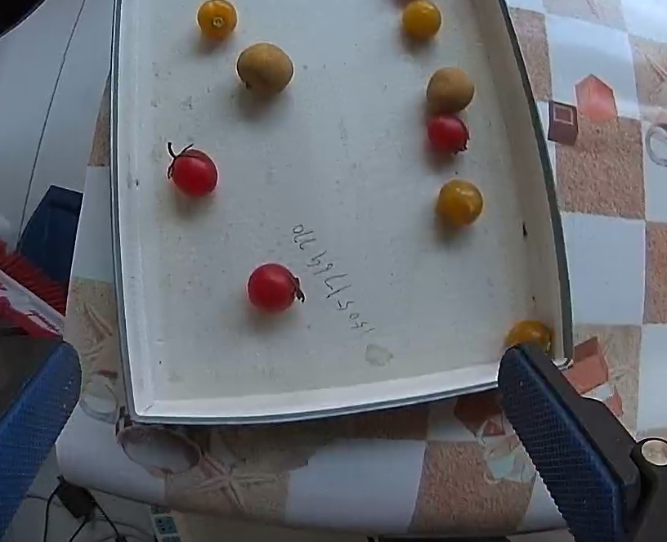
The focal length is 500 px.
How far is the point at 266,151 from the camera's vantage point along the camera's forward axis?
253 mm

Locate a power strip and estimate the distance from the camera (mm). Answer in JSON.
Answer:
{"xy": [171, 535], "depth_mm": 760}

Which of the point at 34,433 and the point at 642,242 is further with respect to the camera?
the point at 642,242

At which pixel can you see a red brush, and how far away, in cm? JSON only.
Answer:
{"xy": [11, 284], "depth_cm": 59.9}

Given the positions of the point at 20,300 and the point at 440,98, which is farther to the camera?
the point at 20,300

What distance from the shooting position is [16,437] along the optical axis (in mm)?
77

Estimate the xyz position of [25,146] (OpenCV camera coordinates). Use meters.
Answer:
(-0.573, -0.217, 0.794)

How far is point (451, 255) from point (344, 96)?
101 millimetres

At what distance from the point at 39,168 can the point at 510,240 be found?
0.84 meters

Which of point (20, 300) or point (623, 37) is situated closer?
point (623, 37)

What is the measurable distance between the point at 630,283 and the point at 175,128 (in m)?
0.28

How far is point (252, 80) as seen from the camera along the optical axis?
0.779 feet

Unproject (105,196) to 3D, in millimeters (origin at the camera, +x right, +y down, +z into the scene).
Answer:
(-125, -38, 253)

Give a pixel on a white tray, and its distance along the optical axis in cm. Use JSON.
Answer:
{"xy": [330, 395], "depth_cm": 24.3}

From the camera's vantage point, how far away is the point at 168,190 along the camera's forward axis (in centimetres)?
24.9

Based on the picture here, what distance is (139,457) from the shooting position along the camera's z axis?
0.24 m

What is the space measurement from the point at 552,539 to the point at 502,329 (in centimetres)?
78.8

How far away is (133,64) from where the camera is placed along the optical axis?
0.25m

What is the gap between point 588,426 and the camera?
0.08 meters

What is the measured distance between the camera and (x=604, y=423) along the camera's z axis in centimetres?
8.2
